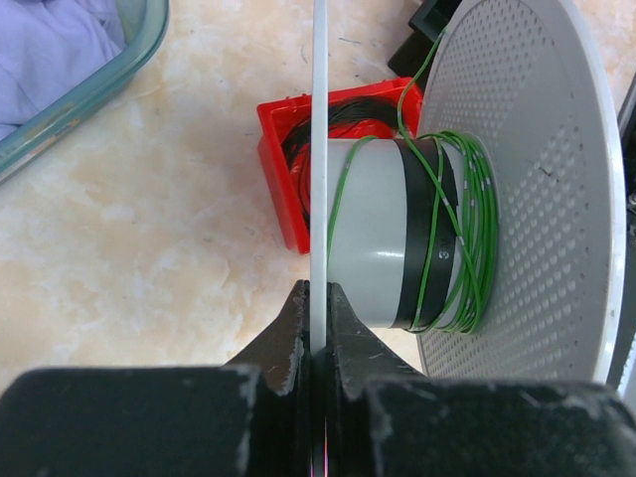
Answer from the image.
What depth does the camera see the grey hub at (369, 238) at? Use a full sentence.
In this image, the depth of the grey hub at (369, 238) is roughly 15.1 centimeters.
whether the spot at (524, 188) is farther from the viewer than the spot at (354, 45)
no
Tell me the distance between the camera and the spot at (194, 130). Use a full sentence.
The estimated depth of the spot at (194, 130) from the camera is 38.8 centimeters.
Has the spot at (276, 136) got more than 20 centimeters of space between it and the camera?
yes
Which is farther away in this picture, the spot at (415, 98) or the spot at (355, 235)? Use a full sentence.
Of the two, the spot at (415, 98) and the spot at (355, 235), the farther is the spot at (415, 98).
